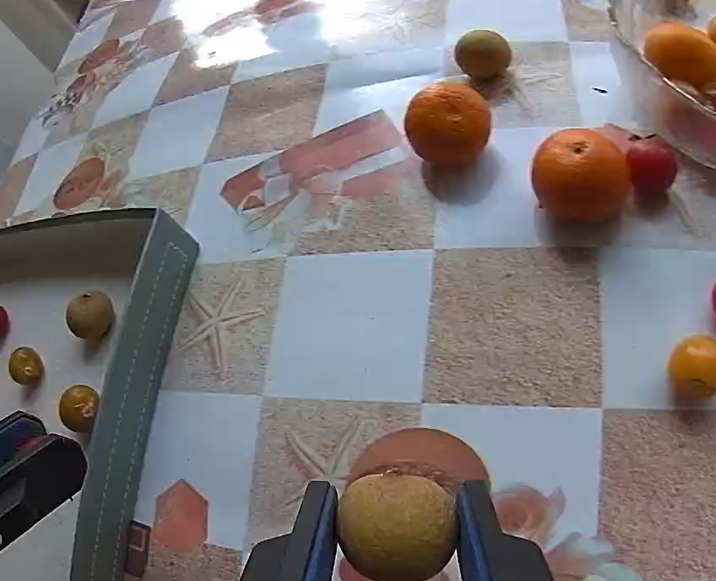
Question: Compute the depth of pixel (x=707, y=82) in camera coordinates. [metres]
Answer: 0.181 m

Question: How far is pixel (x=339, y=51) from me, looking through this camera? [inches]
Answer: 11.2 in

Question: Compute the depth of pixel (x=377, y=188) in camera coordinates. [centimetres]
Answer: 23.4 cm

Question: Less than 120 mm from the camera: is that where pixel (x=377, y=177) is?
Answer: No

